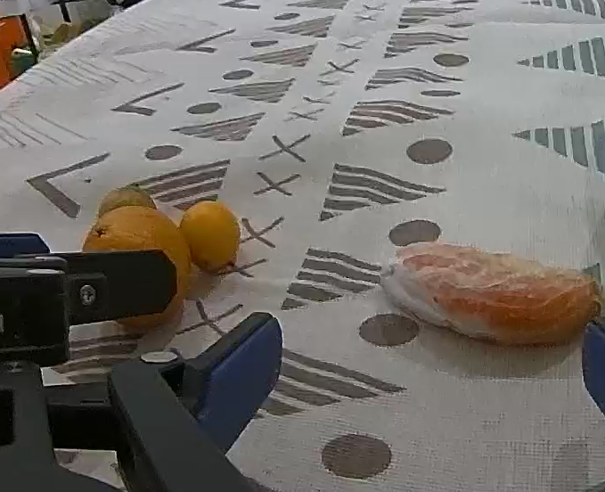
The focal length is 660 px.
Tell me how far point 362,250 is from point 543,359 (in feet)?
0.27

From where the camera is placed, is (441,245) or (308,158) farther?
(308,158)

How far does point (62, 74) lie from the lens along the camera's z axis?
45.4cm

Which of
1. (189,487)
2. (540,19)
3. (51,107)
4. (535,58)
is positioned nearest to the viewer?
(189,487)

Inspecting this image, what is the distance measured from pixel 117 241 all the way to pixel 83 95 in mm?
234

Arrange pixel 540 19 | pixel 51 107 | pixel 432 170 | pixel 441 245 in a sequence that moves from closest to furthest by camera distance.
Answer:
pixel 441 245
pixel 432 170
pixel 540 19
pixel 51 107

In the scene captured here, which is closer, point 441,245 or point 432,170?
point 441,245

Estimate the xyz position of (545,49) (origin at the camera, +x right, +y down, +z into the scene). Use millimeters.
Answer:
(128, -104, 326)

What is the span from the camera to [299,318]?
0.22m

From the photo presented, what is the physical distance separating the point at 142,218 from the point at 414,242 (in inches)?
3.79

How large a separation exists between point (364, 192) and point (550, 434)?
13.0 cm

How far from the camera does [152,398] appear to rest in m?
0.09

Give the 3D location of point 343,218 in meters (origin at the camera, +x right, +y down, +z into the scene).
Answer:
(0.016, -0.010, 0.256)

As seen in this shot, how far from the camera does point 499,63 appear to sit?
1.067 ft

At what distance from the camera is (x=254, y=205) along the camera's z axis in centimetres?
27.4

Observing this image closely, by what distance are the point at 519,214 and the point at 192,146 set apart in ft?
0.52

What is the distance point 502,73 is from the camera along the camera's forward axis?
1.033ft

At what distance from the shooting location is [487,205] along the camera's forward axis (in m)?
0.24

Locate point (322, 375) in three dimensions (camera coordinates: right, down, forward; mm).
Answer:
(5, 39, 199)

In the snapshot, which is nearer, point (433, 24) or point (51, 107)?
point (433, 24)

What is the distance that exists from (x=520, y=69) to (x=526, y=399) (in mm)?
200

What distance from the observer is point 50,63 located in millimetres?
483

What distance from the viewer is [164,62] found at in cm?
42.5
